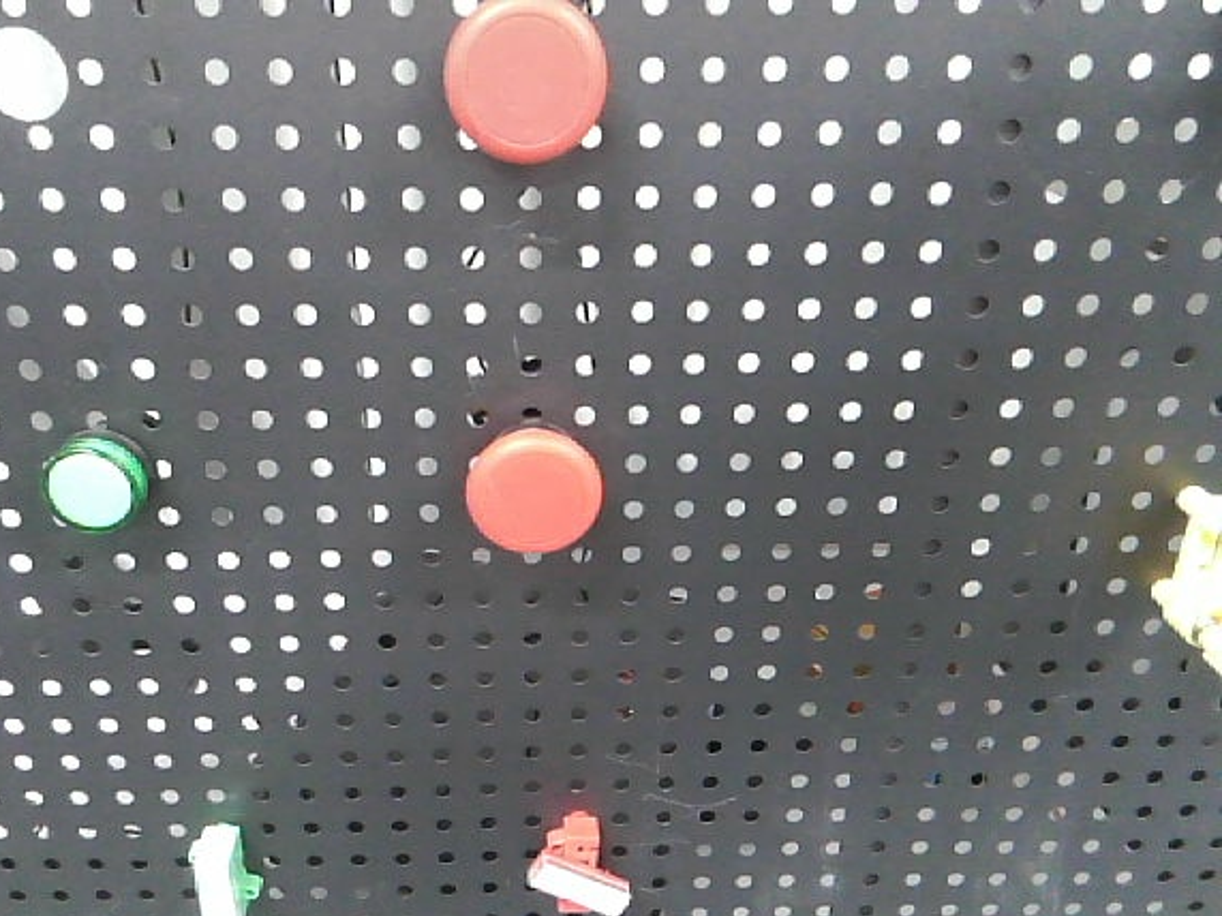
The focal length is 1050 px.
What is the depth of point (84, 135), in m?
0.275
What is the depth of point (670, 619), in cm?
34.4
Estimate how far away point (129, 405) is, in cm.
30.7
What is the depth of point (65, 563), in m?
0.330
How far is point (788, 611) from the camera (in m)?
0.344
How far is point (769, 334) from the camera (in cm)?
30.2
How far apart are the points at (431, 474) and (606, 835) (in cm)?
15.4
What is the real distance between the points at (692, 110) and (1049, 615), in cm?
20.4
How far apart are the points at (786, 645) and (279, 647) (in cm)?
16.7
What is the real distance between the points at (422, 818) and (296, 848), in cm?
4.9
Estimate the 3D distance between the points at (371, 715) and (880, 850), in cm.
19.7
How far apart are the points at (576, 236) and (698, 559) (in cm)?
10.9
